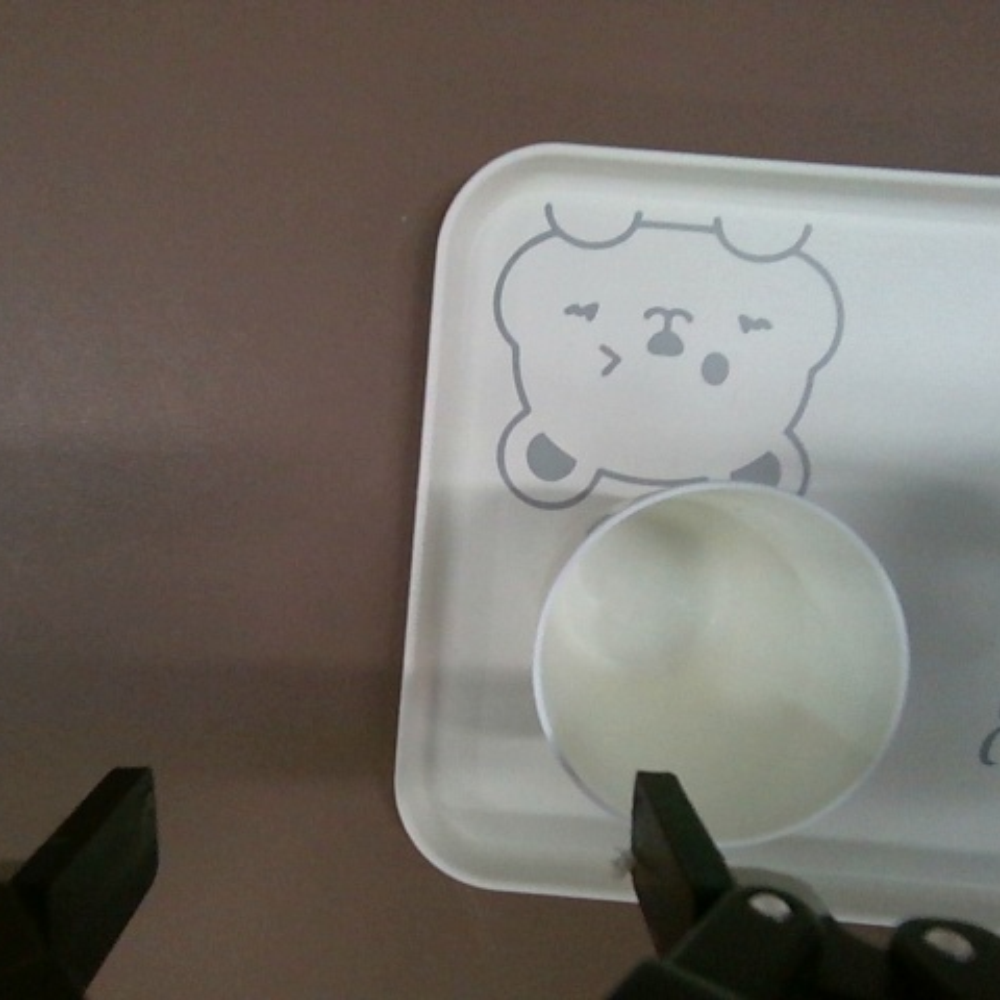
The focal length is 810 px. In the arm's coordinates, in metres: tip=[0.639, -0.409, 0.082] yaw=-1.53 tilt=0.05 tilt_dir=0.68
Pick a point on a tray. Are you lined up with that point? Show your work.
Tray: pixel (888, 359)
Where the gripper would land: (419, 698)
Offset right in the image ≈ 0.143 m
Offset up in the image ≈ 0.100 m
Image right, in the arm's axes = (cos(yaw), sin(yaw)) = (cos(-1.53), sin(-1.53)) = (0.041, -0.999)
Image up, in the arm's axes = (-sin(yaw), cos(yaw)) = (0.999, 0.041)
Move = offset right * image right + offset up * image up = 0.143 * (0.041, -0.999) + 0.100 * (0.999, 0.041) = (0.106, -0.139) m
Goal = tip + move = (0.639, -0.409) + (0.106, -0.139) = (0.745, -0.548) m
Distance to move = sqrt(0.106^2 + (-0.139)^2) = 0.175 m
Lined up (within 0.02 m)? 0.175 >= 0.02, so no
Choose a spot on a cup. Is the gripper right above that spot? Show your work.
Cup: pixel (721, 644)
Where the gripper would land: (419, 698)
Offset right in the image ≈ 0.093 m
Offset up in the image ≈ 0.014 m
Image right, in the arm's axes = (cos(yaw), sin(yaw)) = (cos(-1.53), sin(-1.53)) = (0.041, -0.999)
Image up, in the arm's axes = (-sin(yaw), cos(yaw)) = (0.999, 0.041)
Move = offset right * image right + offset up * image up = 0.093 * (0.041, -0.999) + 0.014 * (0.999, 0.041) = (0.018, -0.092) m
Goal = tip + move = (0.639, -0.409) + (0.018, -0.092) = (0.657, -0.501) m
Distance to move = sqrt(0.018^2 + (-0.092)^2) = 0.094 m
Lined up (within 0.02 m)? 0.094 >= 0.02, so no
